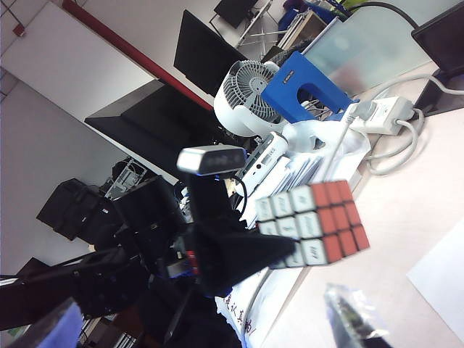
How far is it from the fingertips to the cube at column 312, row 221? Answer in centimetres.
About 15.2 cm
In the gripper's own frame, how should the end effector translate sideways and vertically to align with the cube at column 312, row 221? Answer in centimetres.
6.0 cm to the right, 7.0 cm down
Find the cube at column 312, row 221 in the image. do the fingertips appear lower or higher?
Lower
